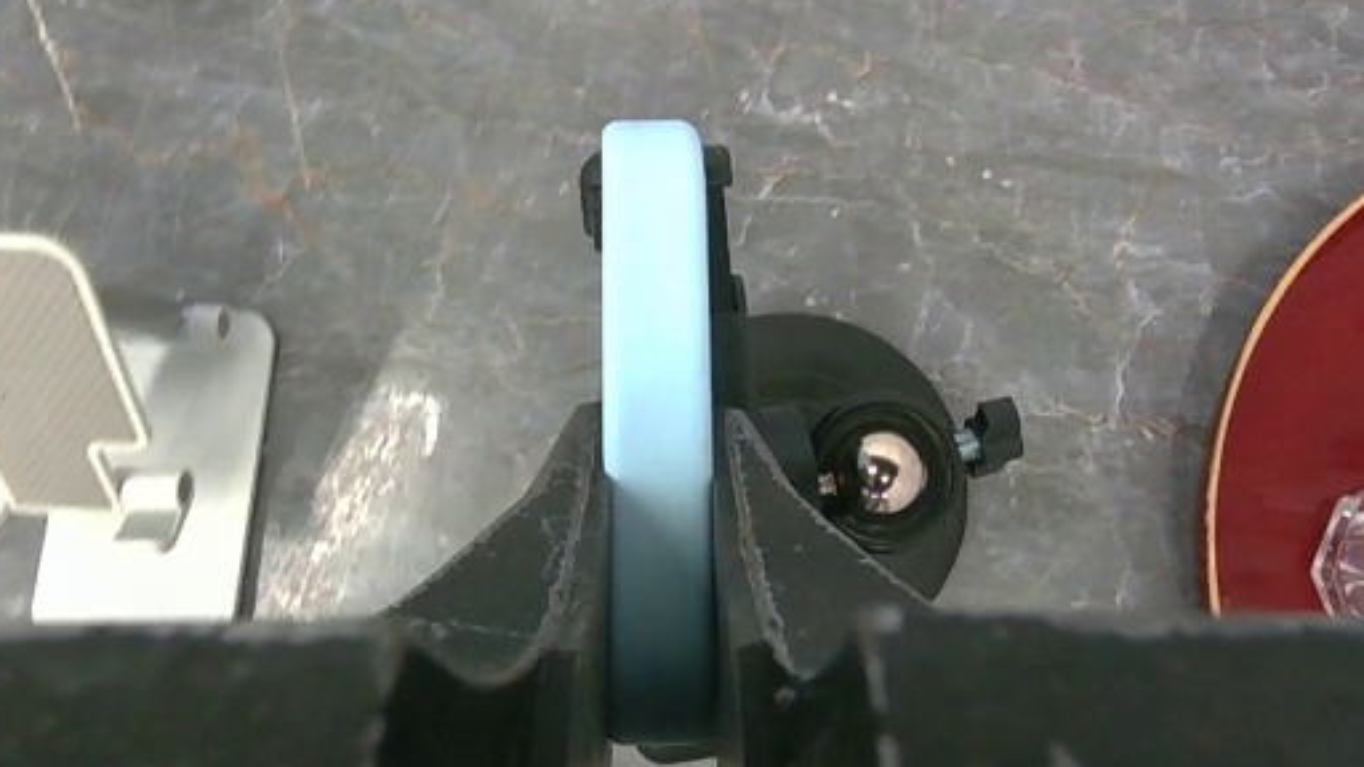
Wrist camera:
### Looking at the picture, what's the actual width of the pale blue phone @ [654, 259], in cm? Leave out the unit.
1.2

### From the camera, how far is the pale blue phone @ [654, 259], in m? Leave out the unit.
0.124

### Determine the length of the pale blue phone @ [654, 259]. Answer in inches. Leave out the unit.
2.8

